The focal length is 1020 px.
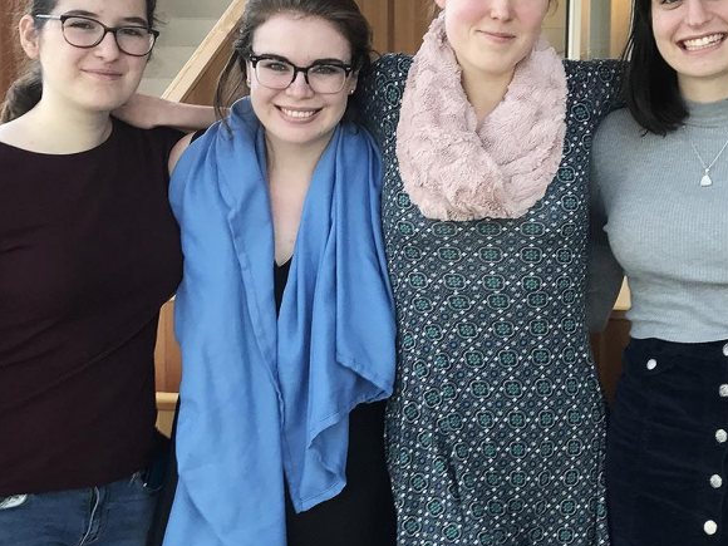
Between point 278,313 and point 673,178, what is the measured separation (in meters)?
0.69

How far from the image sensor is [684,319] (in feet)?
5.40

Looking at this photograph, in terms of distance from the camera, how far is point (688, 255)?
5.31 ft

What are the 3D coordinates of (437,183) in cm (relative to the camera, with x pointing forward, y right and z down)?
(161, 12, -14)

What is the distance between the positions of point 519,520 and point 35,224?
0.90m

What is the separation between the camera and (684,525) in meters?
1.62

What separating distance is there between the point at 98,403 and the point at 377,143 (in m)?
0.65

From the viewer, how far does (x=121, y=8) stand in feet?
5.60

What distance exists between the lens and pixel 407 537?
5.47ft

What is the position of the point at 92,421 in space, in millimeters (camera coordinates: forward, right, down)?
(1670, -436, 237)

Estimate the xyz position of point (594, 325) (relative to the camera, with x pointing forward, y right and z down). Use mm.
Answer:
(1943, 440, 101)

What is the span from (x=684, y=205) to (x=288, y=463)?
779mm

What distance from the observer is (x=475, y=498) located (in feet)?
5.38

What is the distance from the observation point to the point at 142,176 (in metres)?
1.77

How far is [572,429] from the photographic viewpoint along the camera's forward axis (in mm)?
1684

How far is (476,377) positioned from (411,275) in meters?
0.20

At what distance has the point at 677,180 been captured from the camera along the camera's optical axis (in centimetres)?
166

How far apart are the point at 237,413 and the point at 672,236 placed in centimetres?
77
